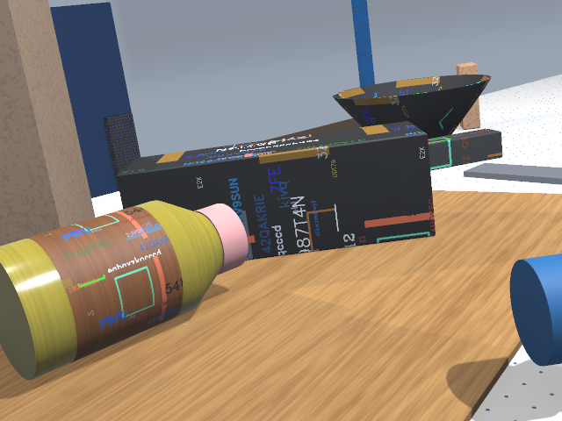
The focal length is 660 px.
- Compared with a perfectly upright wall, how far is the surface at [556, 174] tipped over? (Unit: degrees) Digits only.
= 88
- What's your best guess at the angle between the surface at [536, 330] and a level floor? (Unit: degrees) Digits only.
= 90
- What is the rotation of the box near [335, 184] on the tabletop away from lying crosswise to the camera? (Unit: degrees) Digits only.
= 0
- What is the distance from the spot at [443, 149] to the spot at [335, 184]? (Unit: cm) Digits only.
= 19
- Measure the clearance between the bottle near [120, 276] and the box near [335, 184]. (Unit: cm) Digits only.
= 2
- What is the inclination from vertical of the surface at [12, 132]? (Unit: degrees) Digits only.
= 0
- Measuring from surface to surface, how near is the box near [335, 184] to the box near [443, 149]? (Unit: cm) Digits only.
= 11
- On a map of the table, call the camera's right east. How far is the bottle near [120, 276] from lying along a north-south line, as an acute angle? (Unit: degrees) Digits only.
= 51
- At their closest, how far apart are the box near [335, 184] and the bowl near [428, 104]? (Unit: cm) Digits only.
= 14
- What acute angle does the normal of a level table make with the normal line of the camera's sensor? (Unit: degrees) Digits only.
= 75
